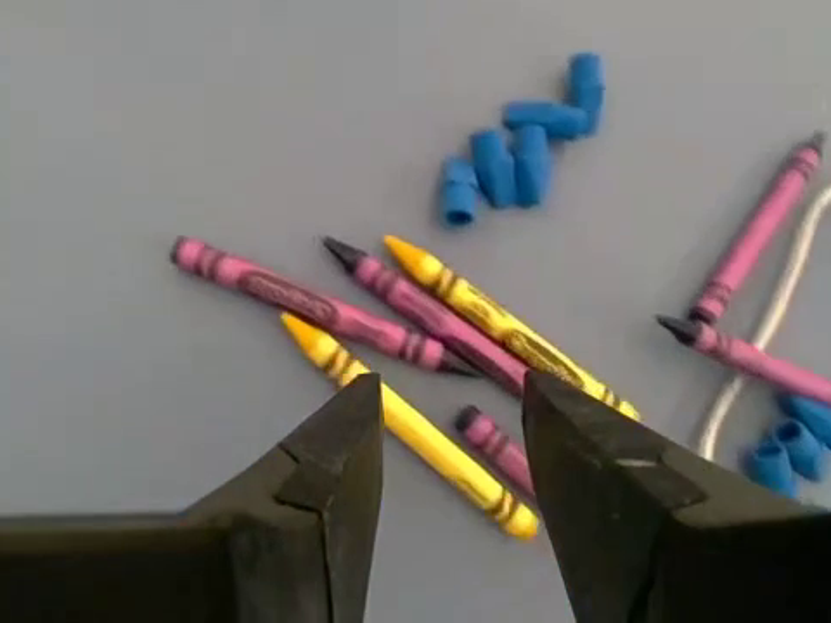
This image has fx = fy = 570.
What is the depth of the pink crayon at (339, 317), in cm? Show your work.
Physical size ≈ 9.1 cm
Edges: (173, 247), (474, 374)
Apparent size = √((474 − 173)² + (374 − 247)²) = 327 px
Distance = focal length × physical size ÷ apparent size = 570 × 9.1 ÷ 327 = 15.9 cm
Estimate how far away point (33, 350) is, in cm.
14.6
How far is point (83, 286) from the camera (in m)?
0.151
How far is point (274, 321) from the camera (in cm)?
15.8
